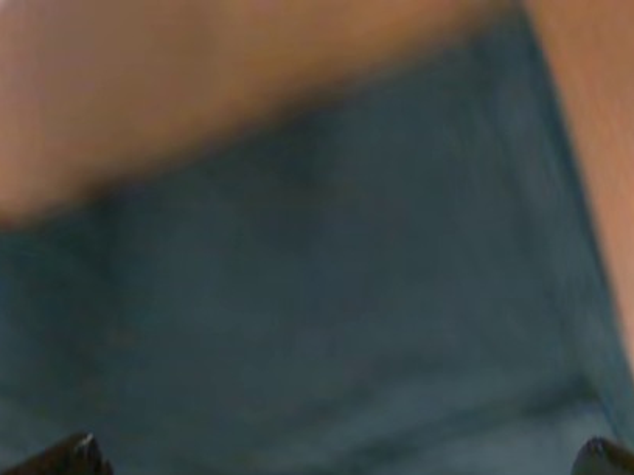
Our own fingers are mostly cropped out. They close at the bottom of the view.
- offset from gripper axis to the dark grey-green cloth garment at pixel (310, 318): left 2 centimetres, down 8 centimetres
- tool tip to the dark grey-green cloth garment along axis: 20 centimetres
